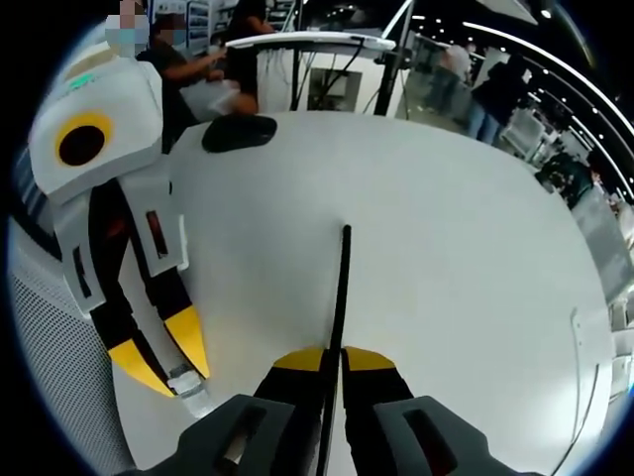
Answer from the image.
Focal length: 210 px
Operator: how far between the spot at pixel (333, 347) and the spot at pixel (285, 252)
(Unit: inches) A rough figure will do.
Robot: 3 inches
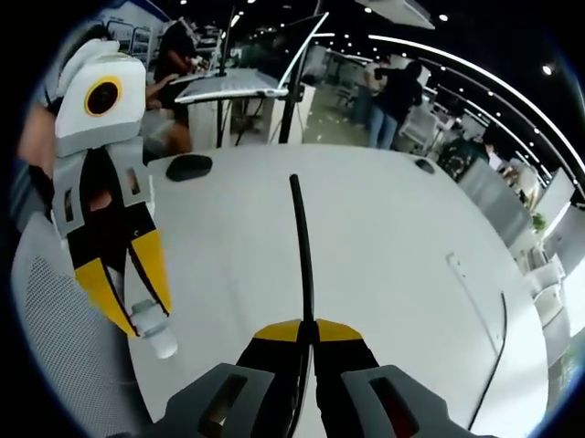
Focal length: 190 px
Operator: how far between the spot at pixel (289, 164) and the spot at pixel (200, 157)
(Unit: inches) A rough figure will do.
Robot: 8 inches
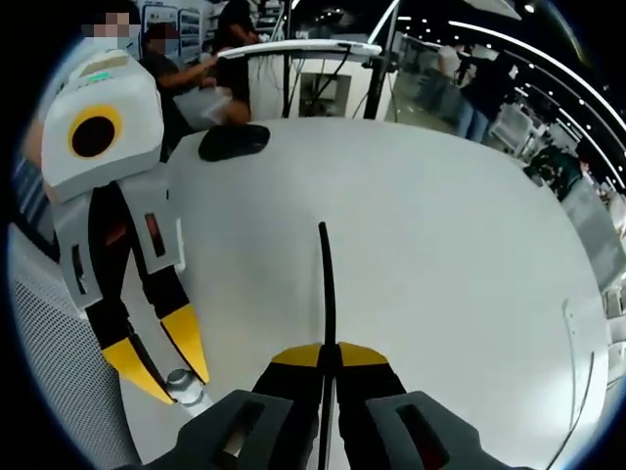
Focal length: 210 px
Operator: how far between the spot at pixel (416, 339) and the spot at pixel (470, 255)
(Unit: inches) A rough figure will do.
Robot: 5 inches
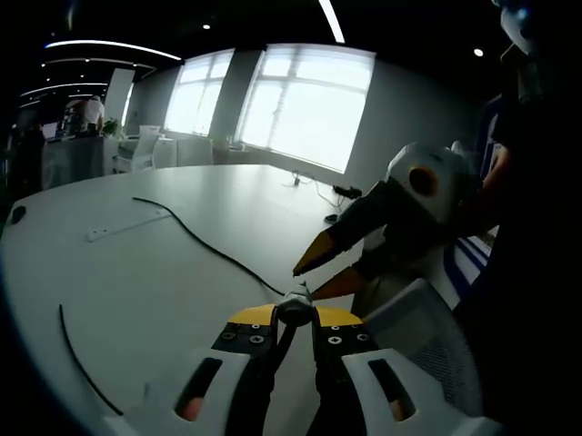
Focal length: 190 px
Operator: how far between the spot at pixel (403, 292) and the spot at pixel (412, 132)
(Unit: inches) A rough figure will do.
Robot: 89 inches
